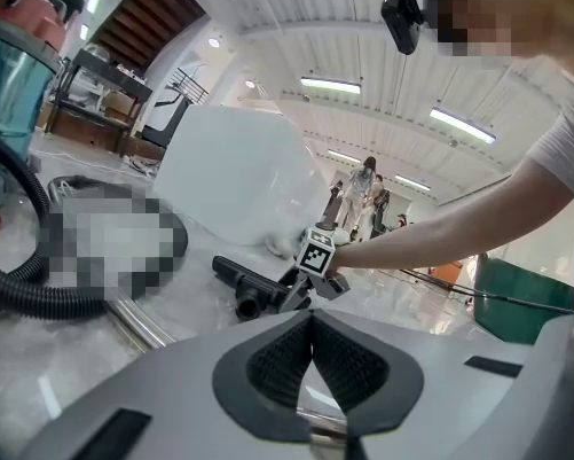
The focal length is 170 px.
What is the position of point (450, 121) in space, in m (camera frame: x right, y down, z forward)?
(2.469, -1.698, 1.702)

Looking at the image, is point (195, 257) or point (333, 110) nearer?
point (195, 257)

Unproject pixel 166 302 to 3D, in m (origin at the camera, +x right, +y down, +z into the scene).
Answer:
(-0.214, 0.126, 0.269)

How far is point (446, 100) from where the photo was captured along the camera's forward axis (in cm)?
167.3

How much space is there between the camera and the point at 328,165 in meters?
6.122

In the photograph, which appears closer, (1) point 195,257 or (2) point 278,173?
(1) point 195,257

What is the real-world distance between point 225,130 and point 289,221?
0.634 metres

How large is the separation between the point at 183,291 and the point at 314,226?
121.8 centimetres

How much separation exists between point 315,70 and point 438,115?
236.4 centimetres

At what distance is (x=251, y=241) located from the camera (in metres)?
0.790

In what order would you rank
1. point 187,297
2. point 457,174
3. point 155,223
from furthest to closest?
point 457,174
point 155,223
point 187,297

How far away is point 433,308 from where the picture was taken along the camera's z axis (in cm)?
87.4

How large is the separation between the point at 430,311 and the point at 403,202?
5.754m

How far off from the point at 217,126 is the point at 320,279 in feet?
2.724

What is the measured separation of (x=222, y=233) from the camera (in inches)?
28.26

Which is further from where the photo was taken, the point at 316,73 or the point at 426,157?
the point at 426,157

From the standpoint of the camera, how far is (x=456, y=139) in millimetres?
2233

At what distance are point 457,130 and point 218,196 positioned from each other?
4016mm

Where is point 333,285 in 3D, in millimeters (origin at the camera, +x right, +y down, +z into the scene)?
(107, 129, 384)

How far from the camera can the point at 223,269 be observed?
1.316 feet

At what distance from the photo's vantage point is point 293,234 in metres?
1.295

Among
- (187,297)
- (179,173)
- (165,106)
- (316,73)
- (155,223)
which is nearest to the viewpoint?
(187,297)

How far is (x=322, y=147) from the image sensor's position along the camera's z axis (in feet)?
18.141
